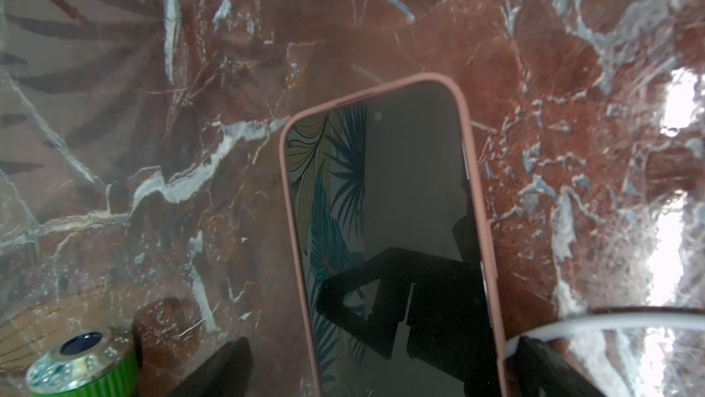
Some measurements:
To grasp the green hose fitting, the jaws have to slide left.
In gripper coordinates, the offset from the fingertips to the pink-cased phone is 1.6 centimeters right, 7.5 centimeters up and 4.9 centimeters forward.
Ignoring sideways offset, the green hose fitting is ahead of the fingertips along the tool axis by 2.1 centimeters.
